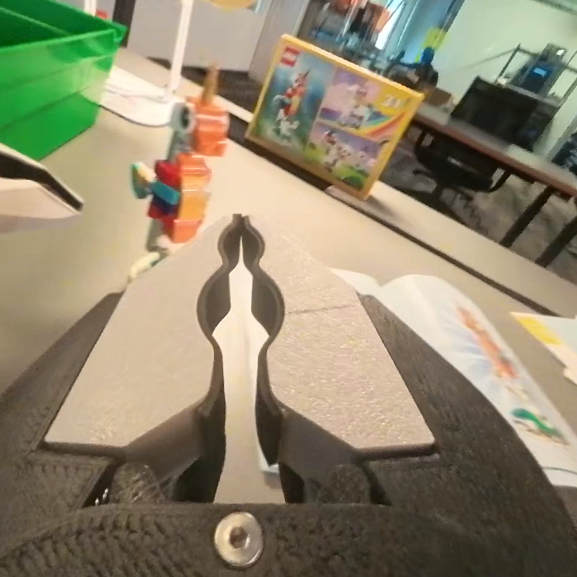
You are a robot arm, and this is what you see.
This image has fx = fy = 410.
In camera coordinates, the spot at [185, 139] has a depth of 8.0 inches.
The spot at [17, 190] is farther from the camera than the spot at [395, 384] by 2.4 inches.
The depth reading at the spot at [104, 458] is 2.5 inches.
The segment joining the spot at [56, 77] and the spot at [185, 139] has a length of 6.1 inches.
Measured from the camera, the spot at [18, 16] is 13.7 inches away.
